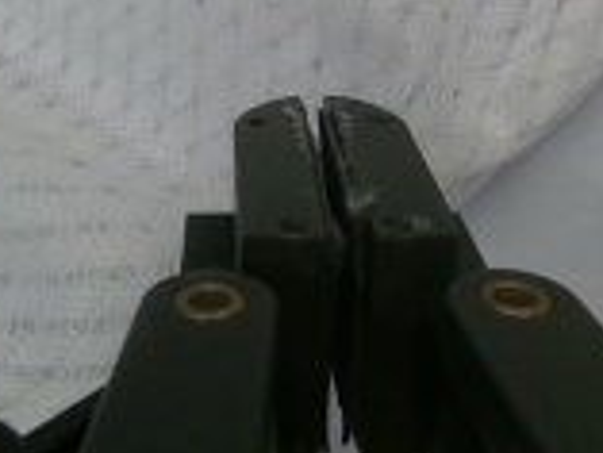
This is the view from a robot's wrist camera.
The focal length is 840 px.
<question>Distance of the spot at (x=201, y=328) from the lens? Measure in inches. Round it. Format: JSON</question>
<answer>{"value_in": 3}</answer>
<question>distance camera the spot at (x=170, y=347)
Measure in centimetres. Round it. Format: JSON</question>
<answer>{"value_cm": 7}</answer>
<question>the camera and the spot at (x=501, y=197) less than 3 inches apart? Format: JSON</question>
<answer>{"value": false}</answer>
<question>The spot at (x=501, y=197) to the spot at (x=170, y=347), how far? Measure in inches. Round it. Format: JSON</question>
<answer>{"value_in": 3}</answer>
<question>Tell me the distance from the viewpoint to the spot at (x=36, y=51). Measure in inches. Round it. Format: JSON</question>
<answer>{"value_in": 6}</answer>
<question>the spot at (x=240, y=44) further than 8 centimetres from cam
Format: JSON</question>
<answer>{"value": true}</answer>
